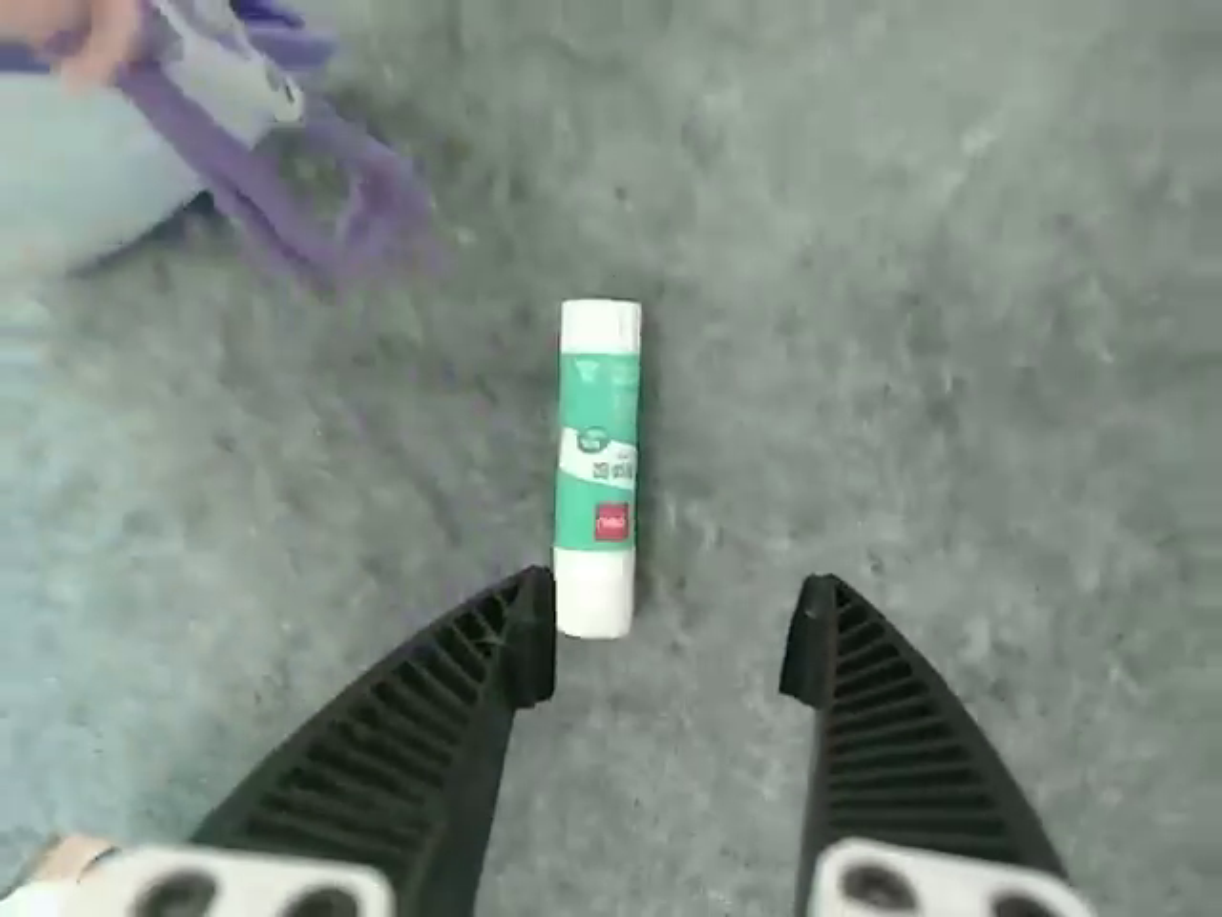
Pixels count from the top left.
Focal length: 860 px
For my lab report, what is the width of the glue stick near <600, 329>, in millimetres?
19 millimetres.
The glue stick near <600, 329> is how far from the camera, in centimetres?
20.4 centimetres.
